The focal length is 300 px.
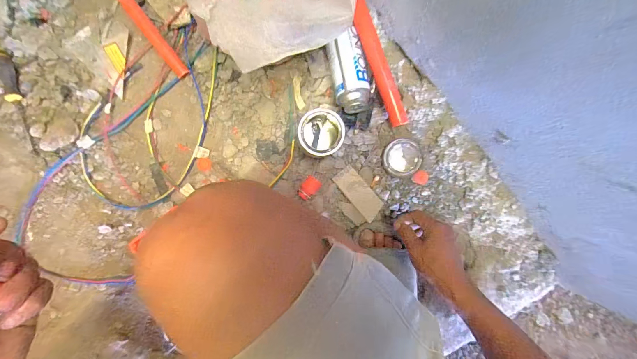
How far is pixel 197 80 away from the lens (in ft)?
2.032

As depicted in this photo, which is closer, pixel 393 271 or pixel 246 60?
pixel 246 60

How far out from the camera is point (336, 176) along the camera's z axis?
2.046ft

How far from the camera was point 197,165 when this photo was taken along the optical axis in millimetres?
626

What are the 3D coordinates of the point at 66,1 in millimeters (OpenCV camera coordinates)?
(-536, -379, 630)

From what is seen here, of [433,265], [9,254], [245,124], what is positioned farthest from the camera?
[245,124]

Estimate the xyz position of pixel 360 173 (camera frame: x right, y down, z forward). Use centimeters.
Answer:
(8.9, -1.3, 62.5)

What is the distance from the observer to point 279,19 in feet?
1.134

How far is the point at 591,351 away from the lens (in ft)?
2.153

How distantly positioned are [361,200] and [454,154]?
196mm

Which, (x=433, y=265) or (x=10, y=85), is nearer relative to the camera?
(x=433, y=265)

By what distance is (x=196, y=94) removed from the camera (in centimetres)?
62.2

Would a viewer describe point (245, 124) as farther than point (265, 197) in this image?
Yes

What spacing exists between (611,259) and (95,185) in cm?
90.8

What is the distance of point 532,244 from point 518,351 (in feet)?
0.928

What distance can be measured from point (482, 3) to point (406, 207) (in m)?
0.370

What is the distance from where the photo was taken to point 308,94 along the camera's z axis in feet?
2.071

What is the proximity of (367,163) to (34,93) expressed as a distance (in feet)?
2.333

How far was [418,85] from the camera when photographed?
56.0 centimetres

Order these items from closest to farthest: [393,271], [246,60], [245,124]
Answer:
[246,60]
[393,271]
[245,124]

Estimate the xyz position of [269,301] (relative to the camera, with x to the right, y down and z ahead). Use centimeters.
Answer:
(-3.7, 9.3, 22.5)

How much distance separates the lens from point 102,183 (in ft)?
2.032
